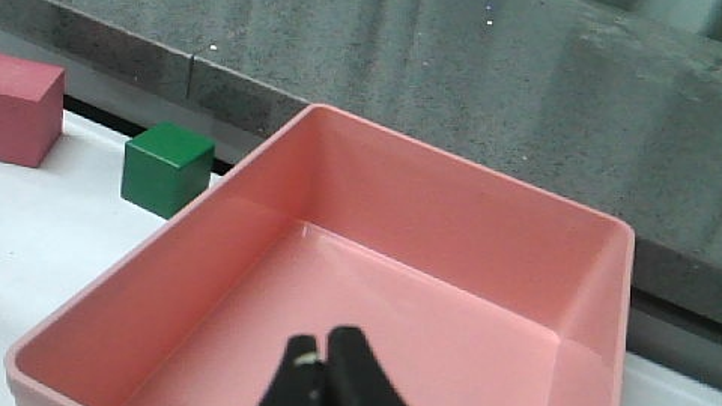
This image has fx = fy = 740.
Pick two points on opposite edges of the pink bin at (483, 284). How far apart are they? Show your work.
Actual size ≈ 29.4 cm
Edges: (35, 328), (623, 335)
Size in the image = √((623 − 35)² + (335 − 328)²) = 588 px
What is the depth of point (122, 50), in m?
0.597
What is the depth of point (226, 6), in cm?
68.9
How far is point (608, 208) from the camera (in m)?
0.527
